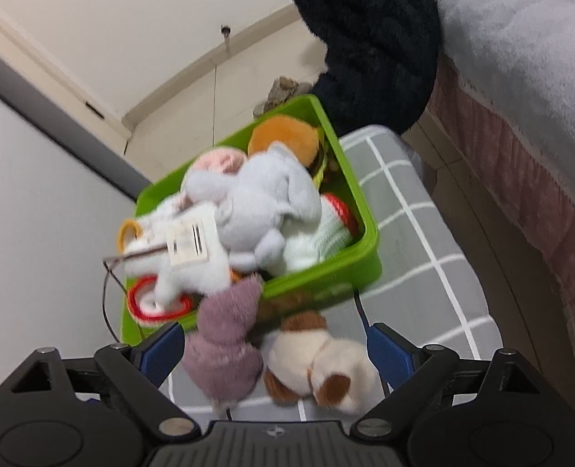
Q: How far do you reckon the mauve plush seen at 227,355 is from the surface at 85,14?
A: About 1683 millimetres, straight-line.
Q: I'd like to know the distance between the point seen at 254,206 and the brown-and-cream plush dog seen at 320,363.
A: Roughly 111 millimetres.
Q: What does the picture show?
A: It shows a gripper's view of a green box filled with soft toys, with two more toys outside it.
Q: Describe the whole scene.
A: A green box full of plush toys sits on a pale surface, with two more plush toys lying in front of it. Dark and light grey fabrics are at the top of the view. Black gripper parts show along the bottom edge.
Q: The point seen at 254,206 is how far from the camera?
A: The point seen at 254,206 sits about 220 millimetres away.
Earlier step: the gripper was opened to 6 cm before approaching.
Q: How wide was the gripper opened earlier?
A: 6 cm
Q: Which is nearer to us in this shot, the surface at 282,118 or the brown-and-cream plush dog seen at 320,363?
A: The closer one is the brown-and-cream plush dog seen at 320,363.
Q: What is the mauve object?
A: It is a plush toy.
